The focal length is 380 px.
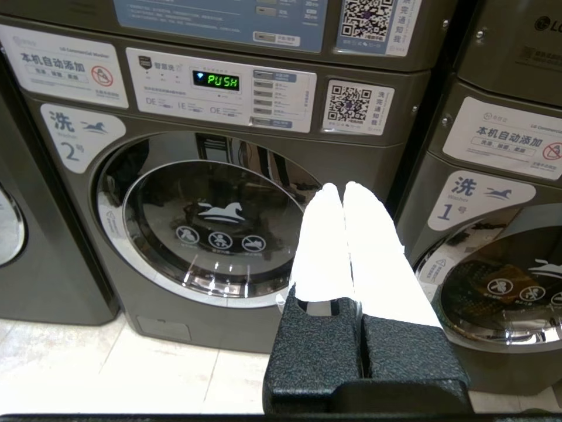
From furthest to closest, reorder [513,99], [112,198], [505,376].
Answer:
1. [505,376]
2. [112,198]
3. [513,99]

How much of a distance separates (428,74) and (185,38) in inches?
14.16

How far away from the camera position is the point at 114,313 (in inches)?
51.67

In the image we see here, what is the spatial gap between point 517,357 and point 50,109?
1250 mm

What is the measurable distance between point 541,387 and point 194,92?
4.335ft

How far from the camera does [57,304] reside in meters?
1.207

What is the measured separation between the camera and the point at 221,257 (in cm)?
92.8

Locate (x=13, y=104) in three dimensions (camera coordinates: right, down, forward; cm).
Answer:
(-49.2, -19.8, 74.4)

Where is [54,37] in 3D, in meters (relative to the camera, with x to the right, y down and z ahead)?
(-0.330, -0.253, 0.583)

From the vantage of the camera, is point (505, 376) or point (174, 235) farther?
point (505, 376)

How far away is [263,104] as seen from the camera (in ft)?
1.993

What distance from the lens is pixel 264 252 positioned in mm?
900

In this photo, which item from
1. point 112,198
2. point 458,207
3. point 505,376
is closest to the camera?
point 458,207

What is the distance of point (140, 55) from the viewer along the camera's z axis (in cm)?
57.6

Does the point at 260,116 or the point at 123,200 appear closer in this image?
the point at 260,116

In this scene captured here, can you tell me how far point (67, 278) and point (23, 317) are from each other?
0.338 metres

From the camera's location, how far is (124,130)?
68.5cm

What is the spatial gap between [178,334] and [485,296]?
90.6cm

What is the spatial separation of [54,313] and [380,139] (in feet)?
3.801

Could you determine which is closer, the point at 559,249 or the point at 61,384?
the point at 559,249

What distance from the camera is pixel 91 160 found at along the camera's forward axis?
29.64 inches

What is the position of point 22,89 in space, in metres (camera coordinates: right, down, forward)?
(-0.427, -0.201, 0.666)

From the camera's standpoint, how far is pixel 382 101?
0.585 meters
